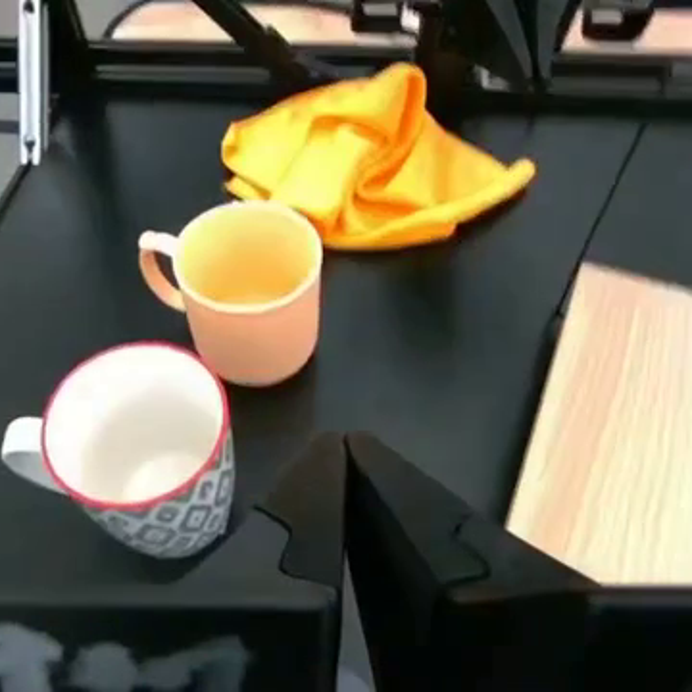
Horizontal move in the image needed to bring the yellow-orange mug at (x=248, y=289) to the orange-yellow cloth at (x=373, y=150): right.
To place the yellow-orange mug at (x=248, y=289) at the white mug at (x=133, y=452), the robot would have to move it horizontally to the left in the image.
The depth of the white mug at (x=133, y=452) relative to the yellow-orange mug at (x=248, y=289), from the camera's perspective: closer.
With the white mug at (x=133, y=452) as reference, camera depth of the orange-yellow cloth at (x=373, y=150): farther.
